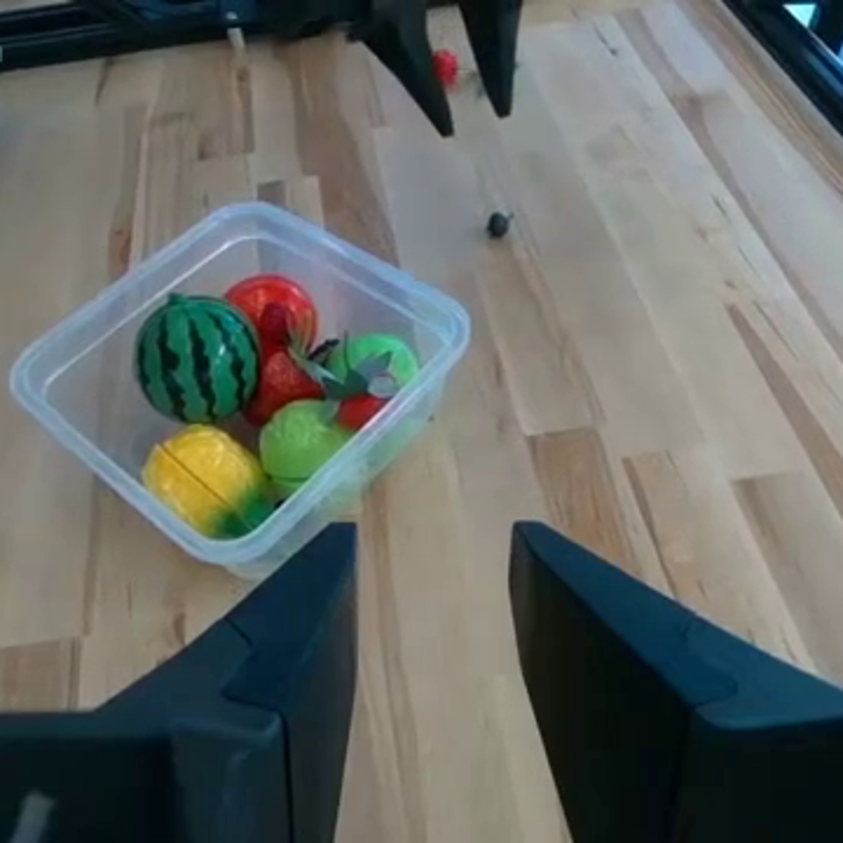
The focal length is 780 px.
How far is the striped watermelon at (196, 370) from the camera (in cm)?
38.4
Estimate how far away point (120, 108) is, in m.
0.650
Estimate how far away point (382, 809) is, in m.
0.304
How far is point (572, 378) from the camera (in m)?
0.427
